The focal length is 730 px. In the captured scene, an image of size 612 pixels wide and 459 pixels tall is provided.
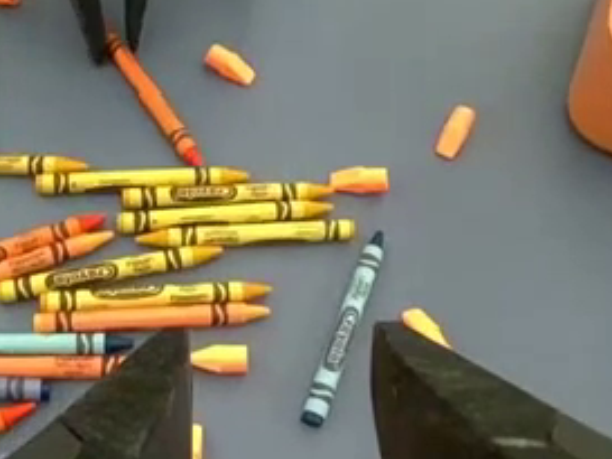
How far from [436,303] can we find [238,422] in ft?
0.318

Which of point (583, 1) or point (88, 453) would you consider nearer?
point (88, 453)

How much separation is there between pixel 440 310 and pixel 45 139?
0.185m

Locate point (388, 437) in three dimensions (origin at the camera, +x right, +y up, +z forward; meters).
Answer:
(0.011, -0.027, 0.097)

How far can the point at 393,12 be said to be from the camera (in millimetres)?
393

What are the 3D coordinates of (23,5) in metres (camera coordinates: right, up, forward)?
(-0.142, 0.113, 0.353)

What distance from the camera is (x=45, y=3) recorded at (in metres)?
0.356

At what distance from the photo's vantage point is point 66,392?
0.261 m

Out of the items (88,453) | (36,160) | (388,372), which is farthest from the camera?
(36,160)

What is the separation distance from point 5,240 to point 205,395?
0.102m

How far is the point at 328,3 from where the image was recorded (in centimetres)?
38.8

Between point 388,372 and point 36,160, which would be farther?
point 36,160

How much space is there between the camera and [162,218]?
11.86 inches

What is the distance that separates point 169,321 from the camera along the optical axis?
28.0 cm

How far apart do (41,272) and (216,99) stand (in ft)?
0.386

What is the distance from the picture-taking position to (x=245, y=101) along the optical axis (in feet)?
1.135

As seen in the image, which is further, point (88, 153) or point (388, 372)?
point (88, 153)

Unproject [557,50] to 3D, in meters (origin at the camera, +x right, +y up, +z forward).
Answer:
(0.127, 0.092, 0.399)

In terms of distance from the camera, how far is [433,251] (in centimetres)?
32.3

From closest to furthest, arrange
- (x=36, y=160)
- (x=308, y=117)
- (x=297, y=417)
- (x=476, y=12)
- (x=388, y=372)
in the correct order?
(x=388, y=372)
(x=297, y=417)
(x=36, y=160)
(x=308, y=117)
(x=476, y=12)

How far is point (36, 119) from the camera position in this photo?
32.0 centimetres

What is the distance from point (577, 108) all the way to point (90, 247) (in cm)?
23.4

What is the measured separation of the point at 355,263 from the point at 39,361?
13.5 centimetres
